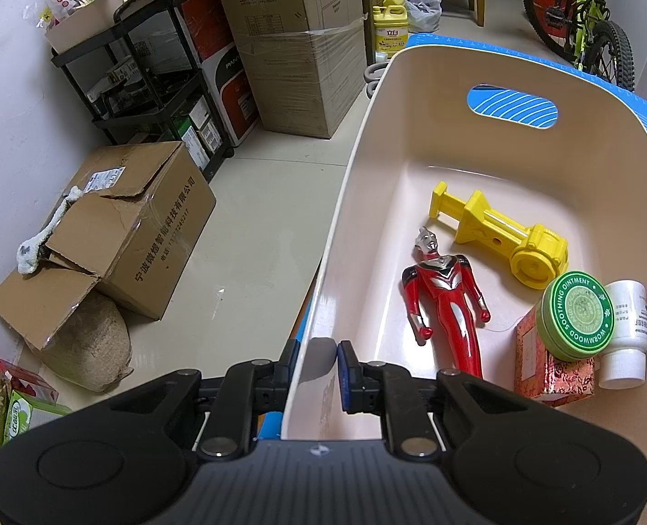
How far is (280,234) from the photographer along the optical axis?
2.780ft

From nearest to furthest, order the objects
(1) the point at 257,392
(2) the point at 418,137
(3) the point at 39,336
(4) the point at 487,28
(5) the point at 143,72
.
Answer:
1. (1) the point at 257,392
2. (2) the point at 418,137
3. (3) the point at 39,336
4. (5) the point at 143,72
5. (4) the point at 487,28

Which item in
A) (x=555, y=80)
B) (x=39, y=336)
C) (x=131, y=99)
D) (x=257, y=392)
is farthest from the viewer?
(x=131, y=99)

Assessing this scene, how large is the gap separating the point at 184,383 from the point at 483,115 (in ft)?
0.923

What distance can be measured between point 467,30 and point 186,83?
1.438 m

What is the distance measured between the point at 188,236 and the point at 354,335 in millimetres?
737

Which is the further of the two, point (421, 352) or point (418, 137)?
point (418, 137)

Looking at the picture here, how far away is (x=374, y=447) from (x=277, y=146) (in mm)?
1044

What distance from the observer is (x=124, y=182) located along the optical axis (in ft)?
2.276

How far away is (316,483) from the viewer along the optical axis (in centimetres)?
5.0

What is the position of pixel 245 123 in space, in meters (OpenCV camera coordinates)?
(-0.254, -0.453, 1.023)

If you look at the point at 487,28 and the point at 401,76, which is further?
the point at 487,28

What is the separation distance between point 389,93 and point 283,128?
907 mm

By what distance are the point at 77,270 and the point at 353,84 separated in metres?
0.955

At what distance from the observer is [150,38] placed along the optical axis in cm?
69.1

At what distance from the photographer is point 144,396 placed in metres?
0.072

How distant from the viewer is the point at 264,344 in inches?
28.19

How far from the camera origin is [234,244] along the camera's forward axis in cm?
85.0

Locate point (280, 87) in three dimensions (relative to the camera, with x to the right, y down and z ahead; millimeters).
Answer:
(-123, -503, 880)

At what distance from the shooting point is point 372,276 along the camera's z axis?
0.750ft

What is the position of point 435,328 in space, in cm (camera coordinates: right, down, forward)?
(7.6, 4.5, 22.0)

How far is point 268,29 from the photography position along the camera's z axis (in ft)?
2.319

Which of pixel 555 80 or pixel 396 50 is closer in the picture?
pixel 555 80
